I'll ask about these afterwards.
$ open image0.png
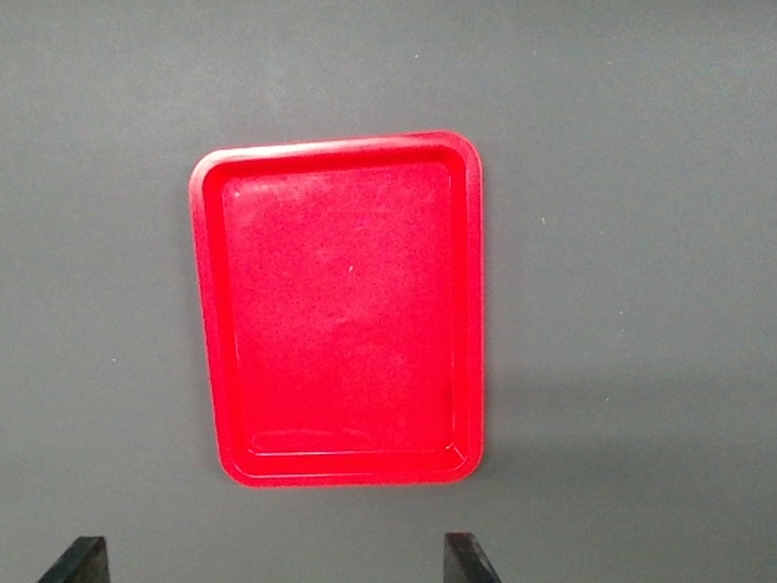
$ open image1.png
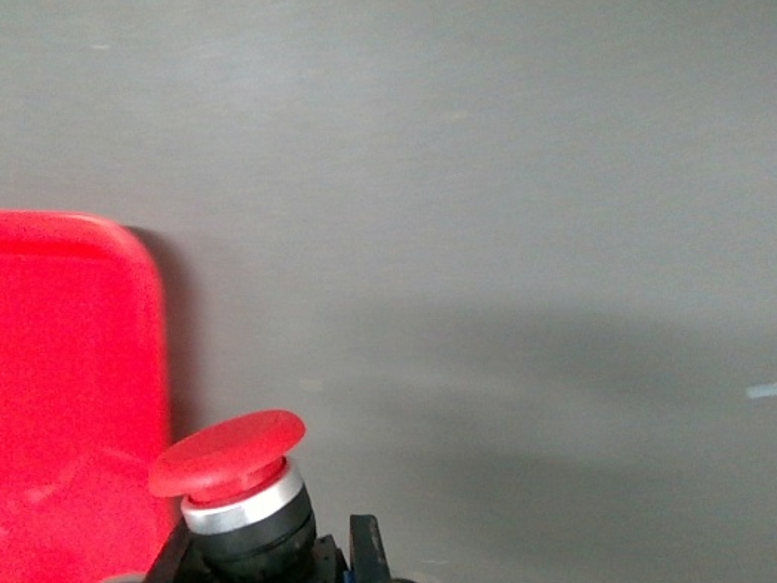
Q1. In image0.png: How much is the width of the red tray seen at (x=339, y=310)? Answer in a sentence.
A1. My estimate is 271 millimetres.

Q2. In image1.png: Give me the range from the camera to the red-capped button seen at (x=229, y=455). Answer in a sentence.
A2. That's 125 millimetres.

